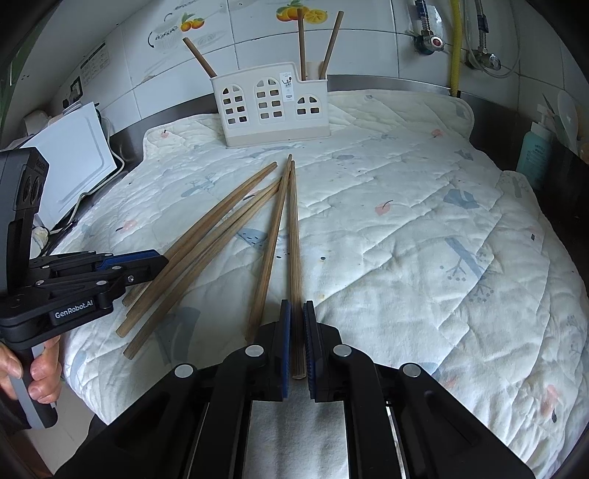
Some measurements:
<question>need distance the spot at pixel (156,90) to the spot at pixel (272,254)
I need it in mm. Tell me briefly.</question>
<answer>The distance is about 591 mm.</answer>
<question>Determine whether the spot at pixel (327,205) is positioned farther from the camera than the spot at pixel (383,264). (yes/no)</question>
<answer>yes</answer>
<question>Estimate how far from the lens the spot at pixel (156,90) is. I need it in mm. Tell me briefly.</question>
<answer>Looks like 397 mm.</answer>
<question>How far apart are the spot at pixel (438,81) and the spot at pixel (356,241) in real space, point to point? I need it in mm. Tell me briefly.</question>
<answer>Looks like 444 mm.</answer>
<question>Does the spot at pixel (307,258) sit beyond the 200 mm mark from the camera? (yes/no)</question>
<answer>no</answer>
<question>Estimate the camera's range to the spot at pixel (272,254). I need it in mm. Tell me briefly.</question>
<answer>About 161 mm.</answer>
